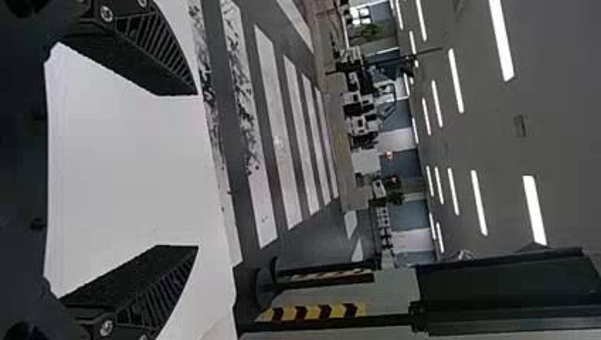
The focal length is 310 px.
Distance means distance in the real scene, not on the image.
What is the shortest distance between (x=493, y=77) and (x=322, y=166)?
286.1 cm

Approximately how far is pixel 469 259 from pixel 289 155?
2.545 metres

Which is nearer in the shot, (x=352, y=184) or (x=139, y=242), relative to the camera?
(x=139, y=242)

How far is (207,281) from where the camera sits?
607mm

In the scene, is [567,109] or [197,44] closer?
[197,44]

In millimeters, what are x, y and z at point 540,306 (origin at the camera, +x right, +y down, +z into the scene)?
(988, 581, 1282)

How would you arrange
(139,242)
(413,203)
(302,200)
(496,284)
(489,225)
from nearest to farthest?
(139,242)
(496,284)
(302,200)
(489,225)
(413,203)

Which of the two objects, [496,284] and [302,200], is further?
[302,200]

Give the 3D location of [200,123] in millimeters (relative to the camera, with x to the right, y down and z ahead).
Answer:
(-232, -99, 680)

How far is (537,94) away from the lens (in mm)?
3105

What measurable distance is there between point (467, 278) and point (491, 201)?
14.844ft

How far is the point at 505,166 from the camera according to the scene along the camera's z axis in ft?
14.192

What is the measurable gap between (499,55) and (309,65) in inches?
123.45

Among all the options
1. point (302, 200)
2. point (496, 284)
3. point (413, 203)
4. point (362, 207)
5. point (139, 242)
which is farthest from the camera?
point (413, 203)

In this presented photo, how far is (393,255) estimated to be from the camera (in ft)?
40.930

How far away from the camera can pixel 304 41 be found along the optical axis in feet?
18.673

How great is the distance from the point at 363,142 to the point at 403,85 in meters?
2.896

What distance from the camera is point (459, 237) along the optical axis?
834.4cm

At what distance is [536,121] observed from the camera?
3.219 meters

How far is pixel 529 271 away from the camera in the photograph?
1.354 meters

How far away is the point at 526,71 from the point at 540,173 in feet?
3.649

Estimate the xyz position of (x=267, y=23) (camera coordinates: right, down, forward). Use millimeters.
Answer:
(-465, -1775, 3739)

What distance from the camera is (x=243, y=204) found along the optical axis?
240.8 cm
